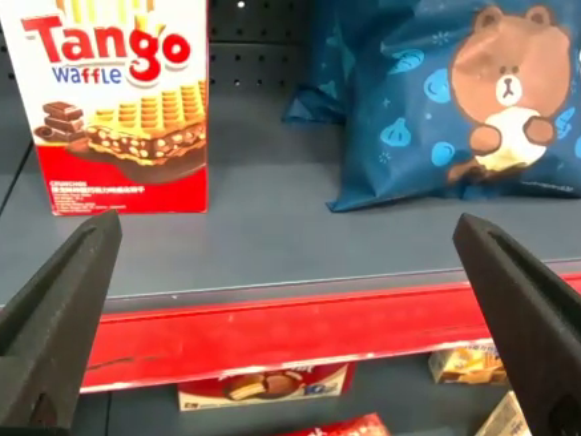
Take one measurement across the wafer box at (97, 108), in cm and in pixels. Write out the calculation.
Real size ≈ 9.6 cm
Edges: (25, 108), (206, 108)
Size in pixels = 206 - 25 = 181 px
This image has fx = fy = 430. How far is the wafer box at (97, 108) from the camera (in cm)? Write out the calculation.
Depth = focal length · real size / size in pixels = 430 · 9.6 / 181 = 22.8 cm
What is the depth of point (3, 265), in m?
0.23
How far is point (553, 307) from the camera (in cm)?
8.8
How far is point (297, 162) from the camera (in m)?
0.34
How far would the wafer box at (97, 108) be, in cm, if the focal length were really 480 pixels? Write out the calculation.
Depth = focal length · real size / size in pixels = 480 · 9.6 / 181 = 25.5 cm
